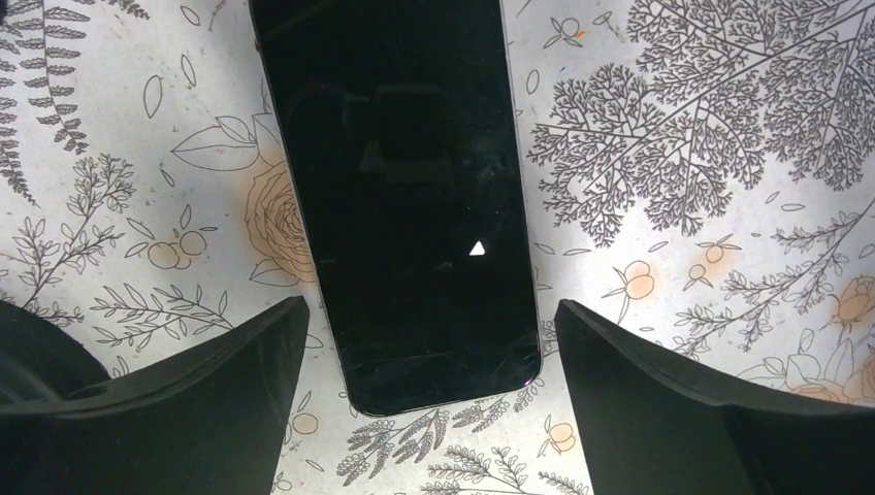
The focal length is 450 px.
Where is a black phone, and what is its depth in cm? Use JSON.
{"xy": [387, 67], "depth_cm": 12.7}
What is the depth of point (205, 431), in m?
0.083
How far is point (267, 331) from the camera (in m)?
0.114
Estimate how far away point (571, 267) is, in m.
0.158
